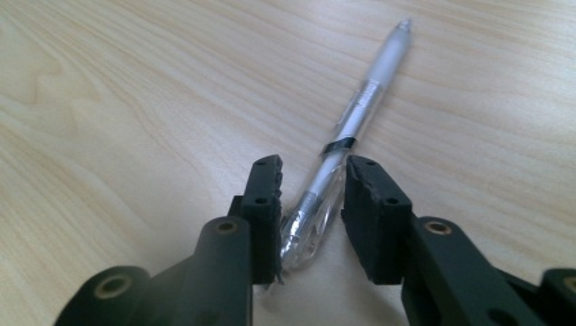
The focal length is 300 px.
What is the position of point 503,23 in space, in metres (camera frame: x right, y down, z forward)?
(0.114, -0.073, 0.154)

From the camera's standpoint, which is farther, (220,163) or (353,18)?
(353,18)

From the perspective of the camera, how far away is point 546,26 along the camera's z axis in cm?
15.0

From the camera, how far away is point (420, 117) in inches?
5.10

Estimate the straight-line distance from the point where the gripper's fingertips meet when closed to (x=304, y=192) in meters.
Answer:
0.017

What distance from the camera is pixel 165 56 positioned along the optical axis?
168 millimetres

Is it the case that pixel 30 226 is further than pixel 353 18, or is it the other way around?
pixel 353 18

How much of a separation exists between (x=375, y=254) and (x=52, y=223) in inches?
5.07

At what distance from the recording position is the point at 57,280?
10.9 cm

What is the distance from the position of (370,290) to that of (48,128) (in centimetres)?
16.9

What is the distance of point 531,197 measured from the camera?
0.351ft

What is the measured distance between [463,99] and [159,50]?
16.3 centimetres

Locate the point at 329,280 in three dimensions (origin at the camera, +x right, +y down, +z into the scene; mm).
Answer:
(14, 40, 100)

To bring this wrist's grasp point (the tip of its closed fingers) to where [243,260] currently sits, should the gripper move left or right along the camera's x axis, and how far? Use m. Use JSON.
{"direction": "left", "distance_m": 0.018}

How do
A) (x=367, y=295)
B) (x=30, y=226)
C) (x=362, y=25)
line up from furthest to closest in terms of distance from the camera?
1. (x=362, y=25)
2. (x=30, y=226)
3. (x=367, y=295)

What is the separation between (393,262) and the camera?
7.4cm

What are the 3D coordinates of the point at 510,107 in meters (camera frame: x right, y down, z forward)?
(0.097, -0.024, 0.128)

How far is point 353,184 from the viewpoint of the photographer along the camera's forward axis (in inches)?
3.33

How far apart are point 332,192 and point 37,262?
0.382 ft

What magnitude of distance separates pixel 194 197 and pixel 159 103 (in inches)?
2.33

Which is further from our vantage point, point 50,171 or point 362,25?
point 362,25

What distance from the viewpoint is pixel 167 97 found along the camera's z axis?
15.1cm

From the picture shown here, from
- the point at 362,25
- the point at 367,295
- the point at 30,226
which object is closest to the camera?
the point at 367,295

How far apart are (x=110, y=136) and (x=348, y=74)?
120mm

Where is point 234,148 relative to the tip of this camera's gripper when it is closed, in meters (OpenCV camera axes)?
(-0.032, -0.013, 0.019)

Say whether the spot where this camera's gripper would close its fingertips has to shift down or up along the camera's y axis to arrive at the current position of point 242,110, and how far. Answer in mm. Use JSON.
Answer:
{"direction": "up", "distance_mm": 31}

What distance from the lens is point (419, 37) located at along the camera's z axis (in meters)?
0.155
